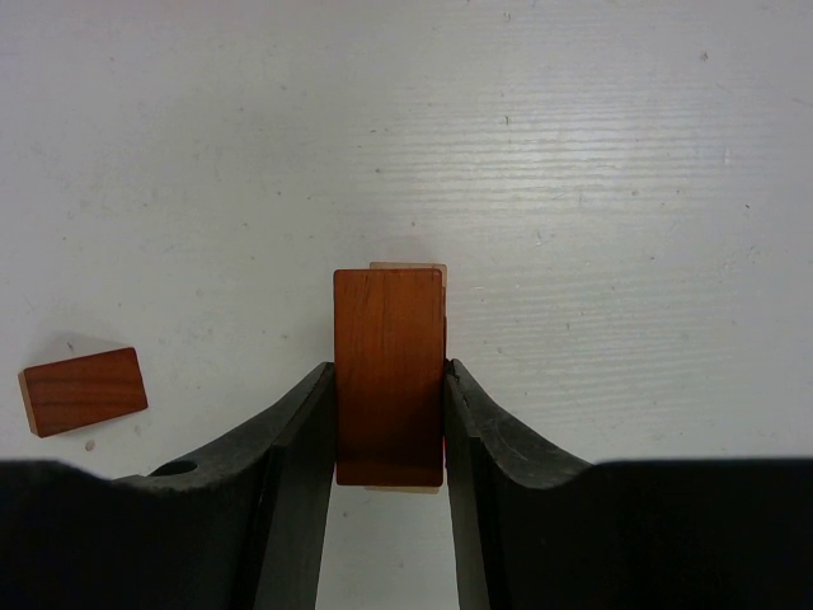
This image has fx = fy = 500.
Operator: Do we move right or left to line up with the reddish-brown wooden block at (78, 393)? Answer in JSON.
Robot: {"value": "left"}
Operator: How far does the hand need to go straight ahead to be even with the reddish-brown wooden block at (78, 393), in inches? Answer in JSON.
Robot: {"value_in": 1.1}
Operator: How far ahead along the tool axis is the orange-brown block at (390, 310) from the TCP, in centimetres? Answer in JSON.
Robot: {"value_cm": 0.6}
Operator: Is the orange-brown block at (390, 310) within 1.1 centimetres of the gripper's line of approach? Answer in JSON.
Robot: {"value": false}
